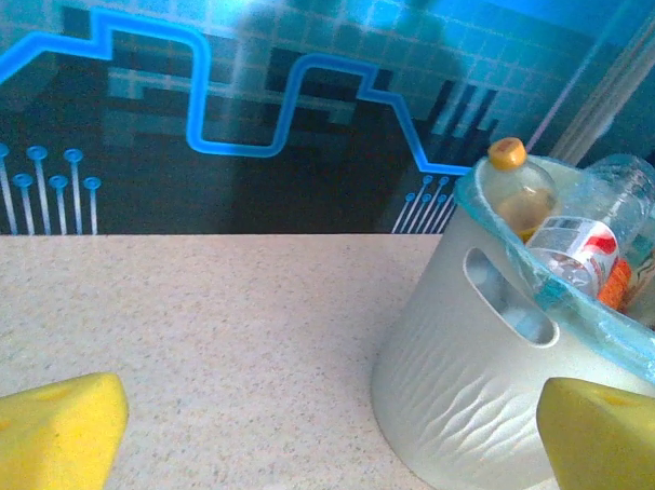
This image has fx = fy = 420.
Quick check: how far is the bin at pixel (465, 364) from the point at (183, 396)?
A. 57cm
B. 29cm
B
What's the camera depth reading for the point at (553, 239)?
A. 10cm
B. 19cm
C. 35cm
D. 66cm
C
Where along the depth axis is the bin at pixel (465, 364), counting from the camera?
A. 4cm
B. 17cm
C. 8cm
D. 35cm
D
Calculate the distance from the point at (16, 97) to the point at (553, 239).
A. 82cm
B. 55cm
B
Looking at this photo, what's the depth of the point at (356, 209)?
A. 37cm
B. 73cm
B
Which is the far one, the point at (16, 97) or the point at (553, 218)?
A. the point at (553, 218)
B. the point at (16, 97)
B
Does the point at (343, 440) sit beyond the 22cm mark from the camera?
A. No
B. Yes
B
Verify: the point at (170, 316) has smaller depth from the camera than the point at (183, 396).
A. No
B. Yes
A
